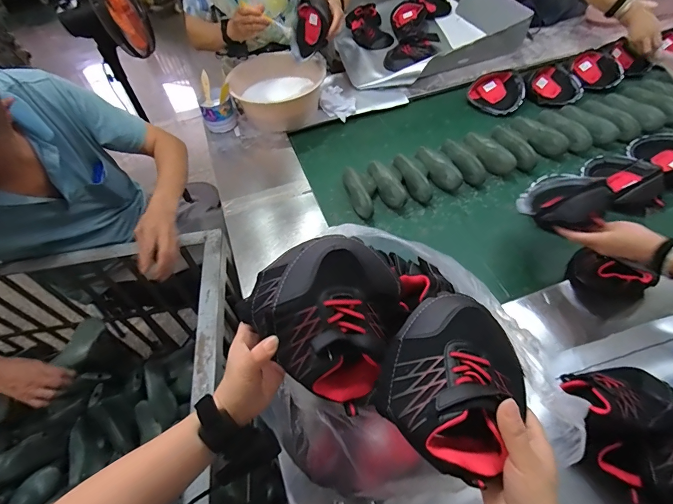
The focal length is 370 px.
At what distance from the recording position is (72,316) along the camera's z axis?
3.313ft

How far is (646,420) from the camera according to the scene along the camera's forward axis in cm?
49.3

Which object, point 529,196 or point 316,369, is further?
point 529,196

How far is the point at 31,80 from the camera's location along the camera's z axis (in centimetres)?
72.4

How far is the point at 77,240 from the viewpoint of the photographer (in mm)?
873

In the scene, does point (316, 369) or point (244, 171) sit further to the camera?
point (244, 171)

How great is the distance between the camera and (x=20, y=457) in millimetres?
932

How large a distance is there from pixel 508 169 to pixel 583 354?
53.2 cm

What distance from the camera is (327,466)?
1.478ft

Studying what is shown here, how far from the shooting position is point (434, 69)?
4.462 feet

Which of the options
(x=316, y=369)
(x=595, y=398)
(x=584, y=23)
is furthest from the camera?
(x=584, y=23)

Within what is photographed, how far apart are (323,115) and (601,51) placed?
101.0 centimetres

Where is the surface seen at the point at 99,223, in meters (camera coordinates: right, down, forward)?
(-0.588, -0.071, 0.910)

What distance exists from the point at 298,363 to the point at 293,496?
1.103 ft

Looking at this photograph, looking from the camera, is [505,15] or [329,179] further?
[505,15]

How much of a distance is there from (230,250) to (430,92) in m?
0.911

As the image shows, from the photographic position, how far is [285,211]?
0.980 m

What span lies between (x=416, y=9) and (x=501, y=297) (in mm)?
1326

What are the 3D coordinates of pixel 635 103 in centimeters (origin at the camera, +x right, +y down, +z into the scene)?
(94.6, -47.2, 116.3)

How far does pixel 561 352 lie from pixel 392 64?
3.648 feet

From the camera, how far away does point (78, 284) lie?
0.946 m

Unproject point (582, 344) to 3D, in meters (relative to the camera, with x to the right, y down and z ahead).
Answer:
(0.470, 0.178, 0.703)

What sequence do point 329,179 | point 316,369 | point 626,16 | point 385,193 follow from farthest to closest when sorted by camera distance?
point 626,16
point 329,179
point 385,193
point 316,369
